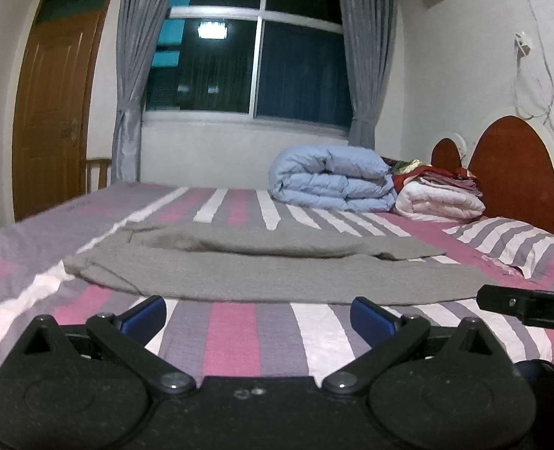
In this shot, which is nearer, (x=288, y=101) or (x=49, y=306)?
(x=49, y=306)

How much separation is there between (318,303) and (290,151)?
0.874m

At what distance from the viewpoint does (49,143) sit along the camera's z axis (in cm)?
154.7

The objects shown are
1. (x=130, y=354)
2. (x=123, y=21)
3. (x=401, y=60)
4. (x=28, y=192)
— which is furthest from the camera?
(x=401, y=60)

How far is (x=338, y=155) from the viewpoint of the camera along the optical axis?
112.5cm

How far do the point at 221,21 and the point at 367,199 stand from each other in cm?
175.4

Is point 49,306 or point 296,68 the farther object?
point 296,68

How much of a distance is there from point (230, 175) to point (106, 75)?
124.3cm

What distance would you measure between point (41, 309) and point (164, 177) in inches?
68.47

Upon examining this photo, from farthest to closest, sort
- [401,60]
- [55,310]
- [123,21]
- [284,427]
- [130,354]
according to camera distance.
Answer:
1. [401,60]
2. [123,21]
3. [55,310]
4. [130,354]
5. [284,427]

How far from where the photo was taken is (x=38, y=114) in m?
1.457

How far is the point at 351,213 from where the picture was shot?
108.9 cm

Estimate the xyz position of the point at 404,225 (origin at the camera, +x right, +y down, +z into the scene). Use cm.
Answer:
(48.3, -0.1, 98.5)

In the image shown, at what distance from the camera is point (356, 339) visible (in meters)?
0.303

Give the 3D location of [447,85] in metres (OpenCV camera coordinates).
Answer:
(1.159, -0.937, 1.458)

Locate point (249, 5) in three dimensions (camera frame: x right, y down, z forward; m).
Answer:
(-0.190, -1.750, 1.719)

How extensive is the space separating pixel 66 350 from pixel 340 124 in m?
2.253

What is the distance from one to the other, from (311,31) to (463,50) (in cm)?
118.7

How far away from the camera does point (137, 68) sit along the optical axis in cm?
152.9

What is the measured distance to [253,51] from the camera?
72.14 inches

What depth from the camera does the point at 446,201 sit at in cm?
113.7

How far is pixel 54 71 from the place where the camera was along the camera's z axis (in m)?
1.413

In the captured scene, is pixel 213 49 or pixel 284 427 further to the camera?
pixel 213 49
